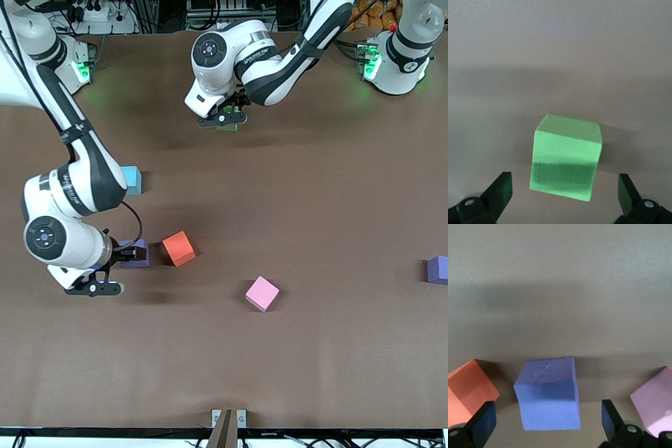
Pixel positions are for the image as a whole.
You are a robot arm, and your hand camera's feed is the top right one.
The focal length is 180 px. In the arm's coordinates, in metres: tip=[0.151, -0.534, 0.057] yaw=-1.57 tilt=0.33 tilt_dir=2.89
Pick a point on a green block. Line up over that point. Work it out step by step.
Green block: at (566, 158)
Spot straight below the gripper: (565, 182)
Error right in the image ≈ 0.002 m
Error up in the image ≈ 0.026 m
Image right, in the arm's axes = (cos(yaw), sin(yaw)) = (cos(-1.57), sin(-1.57)) = (0.001, -1.000)
Image up, in the arm's axes = (-sin(yaw), cos(yaw)) = (1.000, 0.001)
Move = error right * image right + error up * image up = 0.002 * (0.001, -1.000) + 0.026 * (1.000, 0.001) = (0.026, -0.002) m
Target = tip + move = (0.151, -0.534) + (0.026, -0.002) = (0.177, -0.536) m
Distance to move = sqrt(0.026^2 + (-0.002)^2) = 0.026 m
Already lined up (within 0.02 m)? 0.026 >= 0.02, so no
